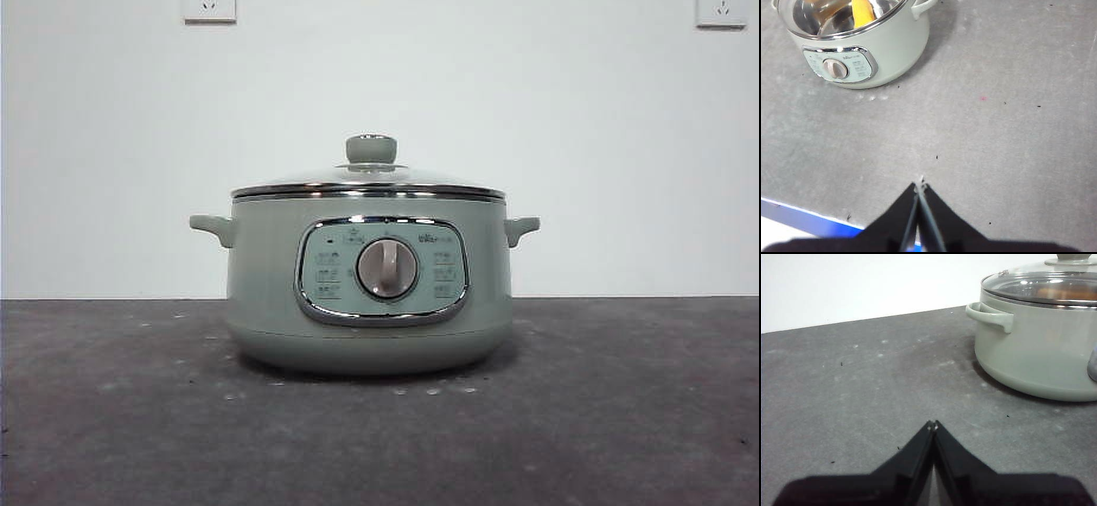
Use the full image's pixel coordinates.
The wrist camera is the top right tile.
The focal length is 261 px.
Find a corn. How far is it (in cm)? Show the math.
Position in the image: (863, 8)
Endpoints: (852, 13), (873, 11)
Span in pixels = sqrt((873 - 852)^2 + (13 - 11)^2) = 21 px
True span: about 4.0 cm
Depth = focal length * true span / span in pixels = 261 * 4.0 / 21 = 49.7 cm
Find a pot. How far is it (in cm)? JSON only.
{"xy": [856, 48], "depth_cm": 39.1}
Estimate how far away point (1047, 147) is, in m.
0.39
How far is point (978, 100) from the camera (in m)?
0.45
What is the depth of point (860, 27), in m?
0.37
